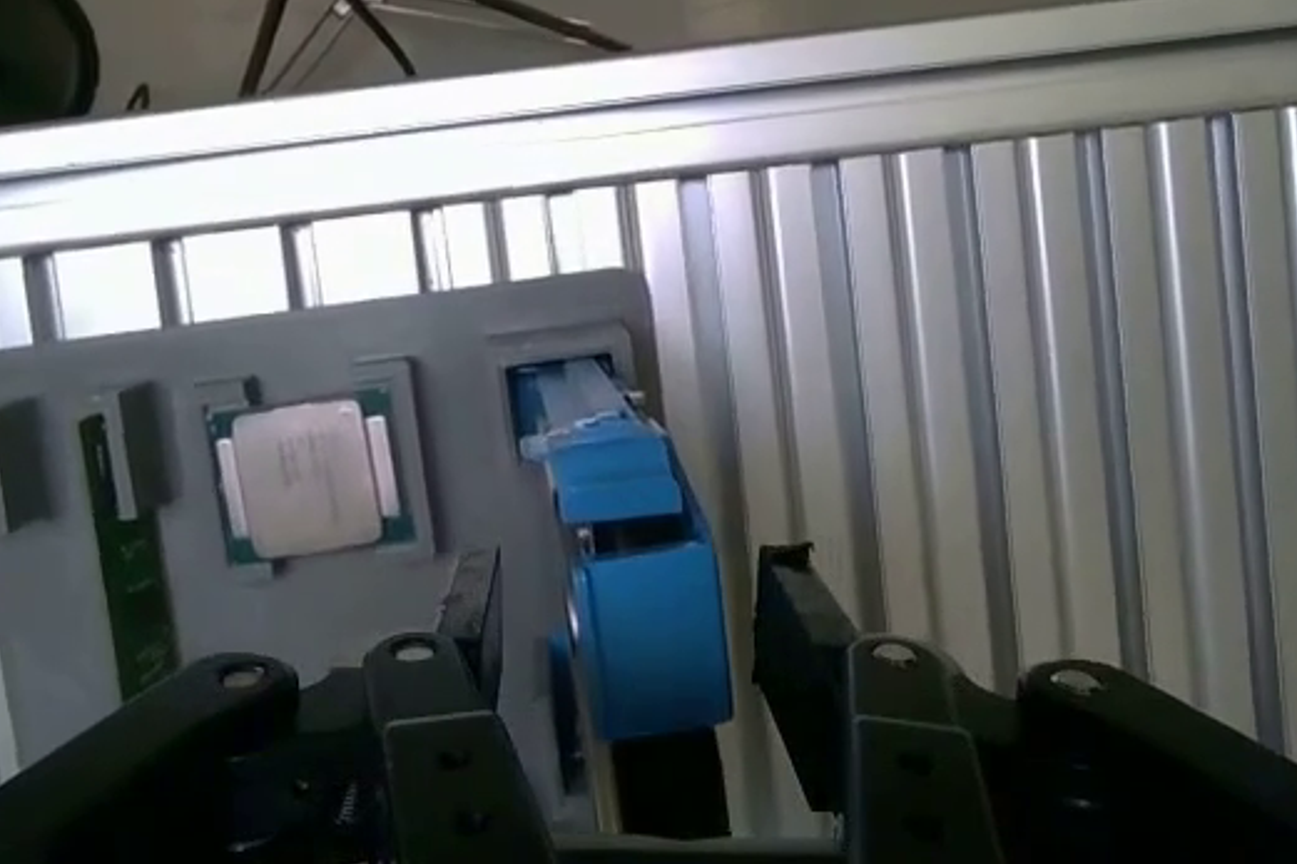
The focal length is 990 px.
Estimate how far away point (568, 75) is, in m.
0.308
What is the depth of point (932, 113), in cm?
31.1
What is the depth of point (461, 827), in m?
0.080
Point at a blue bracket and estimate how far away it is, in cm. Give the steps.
Location: (643, 566)
Edges: (568, 559), (705, 524)
Apparent size = sqrt((705 - 568)^2 + (559 - 524)^2) = 141 px
Actual size ≈ 2.1 cm
Depth = focal length * actual size / apparent size = 990 * 2.1 / 141 = 14.7 cm
